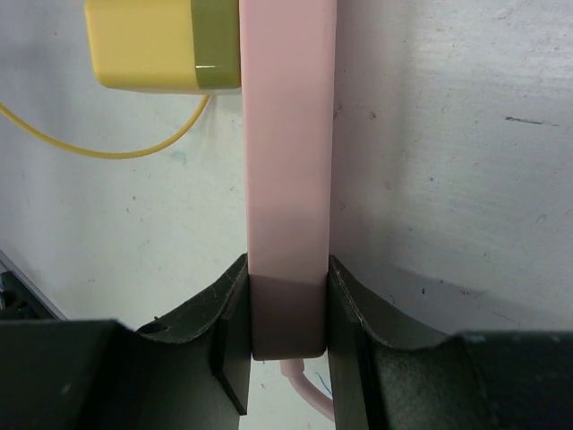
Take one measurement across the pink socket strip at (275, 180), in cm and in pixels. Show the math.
Actual size ~ 2.5 cm
Endpoints: (246, 180), (329, 180)
Size in the image = 329 - 246 = 83 px
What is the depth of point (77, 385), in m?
0.032
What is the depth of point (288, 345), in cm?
12.1
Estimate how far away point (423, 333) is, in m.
0.070
